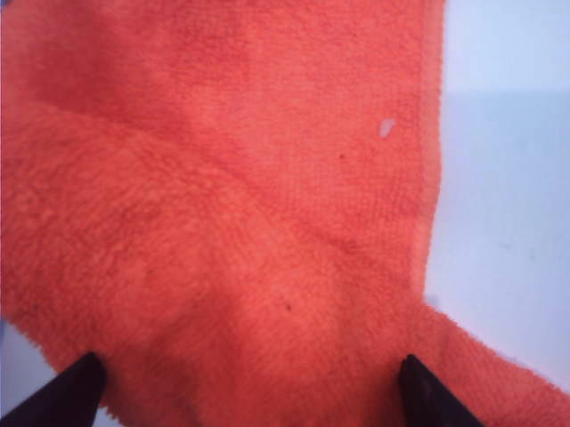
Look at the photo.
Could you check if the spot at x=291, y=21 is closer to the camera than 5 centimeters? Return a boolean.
false
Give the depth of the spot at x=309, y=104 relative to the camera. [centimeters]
around 12.6 centimeters
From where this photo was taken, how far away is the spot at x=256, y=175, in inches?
around 4.8 inches
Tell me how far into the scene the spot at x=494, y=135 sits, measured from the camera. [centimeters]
around 12.9 centimeters
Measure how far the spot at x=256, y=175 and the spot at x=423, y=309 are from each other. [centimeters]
around 6.4 centimeters
